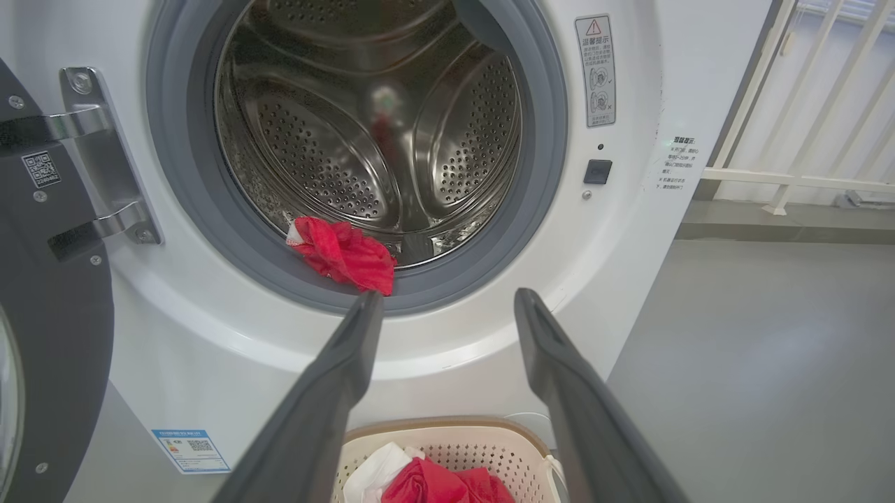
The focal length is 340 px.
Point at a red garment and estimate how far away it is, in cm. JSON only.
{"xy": [365, 264], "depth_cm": 37.4}
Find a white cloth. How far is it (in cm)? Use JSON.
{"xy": [368, 483], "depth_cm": 40.9}
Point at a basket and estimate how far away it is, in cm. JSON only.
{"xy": [464, 442], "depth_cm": 46.5}
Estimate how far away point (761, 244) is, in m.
1.330
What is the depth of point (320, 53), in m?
0.521
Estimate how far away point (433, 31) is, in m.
0.508
